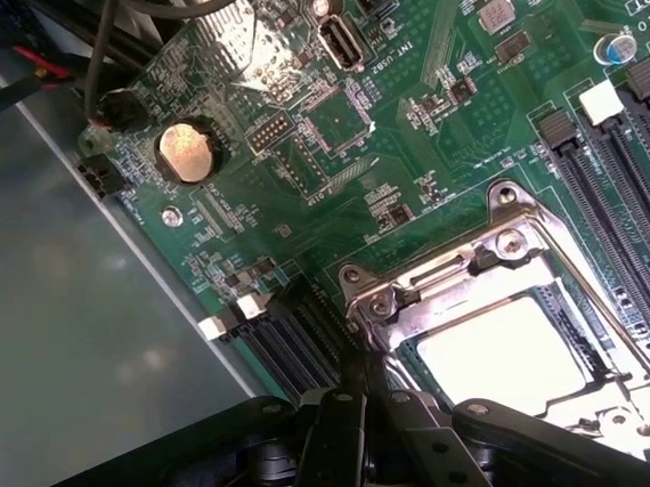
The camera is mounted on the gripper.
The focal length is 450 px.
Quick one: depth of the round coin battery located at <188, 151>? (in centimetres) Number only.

14.7

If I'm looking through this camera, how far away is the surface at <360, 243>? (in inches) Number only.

5.9

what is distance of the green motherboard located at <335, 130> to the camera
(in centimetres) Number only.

13.7

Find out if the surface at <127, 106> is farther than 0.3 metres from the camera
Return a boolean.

false

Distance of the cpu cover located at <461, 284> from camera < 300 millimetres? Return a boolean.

true

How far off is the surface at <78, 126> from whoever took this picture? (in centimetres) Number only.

16.6

